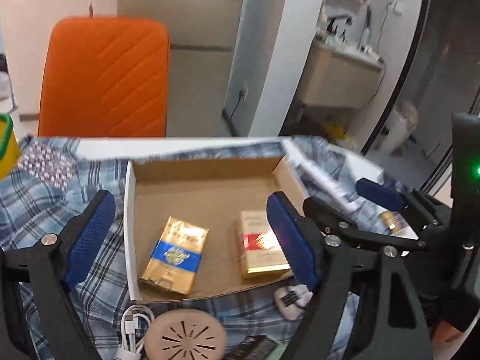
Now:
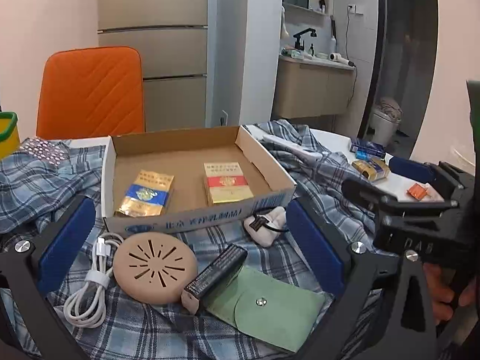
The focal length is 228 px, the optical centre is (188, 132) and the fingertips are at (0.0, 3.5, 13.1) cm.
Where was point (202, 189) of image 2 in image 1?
[236, 246]
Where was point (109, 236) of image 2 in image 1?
[137, 309]
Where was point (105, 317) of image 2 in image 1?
out of view
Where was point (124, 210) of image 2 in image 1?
[152, 278]
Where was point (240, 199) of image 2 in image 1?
[276, 269]
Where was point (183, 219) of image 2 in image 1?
[215, 293]
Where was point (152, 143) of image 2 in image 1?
[180, 171]
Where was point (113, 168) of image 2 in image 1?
[133, 203]
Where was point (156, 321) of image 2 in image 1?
out of view
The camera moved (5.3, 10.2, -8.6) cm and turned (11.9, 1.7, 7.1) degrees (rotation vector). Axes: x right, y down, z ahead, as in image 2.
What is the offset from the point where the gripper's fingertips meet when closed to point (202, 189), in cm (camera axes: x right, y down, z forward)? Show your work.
Match in image 1: (236, 246)
Lens distortion: too large to triangulate
Depth ≈ 31.9 cm
Right of the camera ≈ 2.0 cm
Down from the camera ≈ 8.2 cm
Offset = (right, down, depth) - fingertips = (2.0, 8.2, 31.9) - (0.0, 3.5, 13.1) = (2.0, 4.7, 18.8) cm
If I closed now, would that point be between the fingertips? no
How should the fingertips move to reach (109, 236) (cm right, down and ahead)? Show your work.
Match in image 1: (137, 309)
Lens distortion: too large to triangulate
Depth ≈ 22.0 cm
Right of the camera ≈ -8.7 cm
Down from the camera ≈ 11.5 cm
Offset = (right, down, depth) - fingertips = (-8.7, 11.5, 22.0) - (0.0, 3.5, 13.1) = (-8.7, 8.0, 8.9) cm
If I closed now, would that point be between the fingertips? no
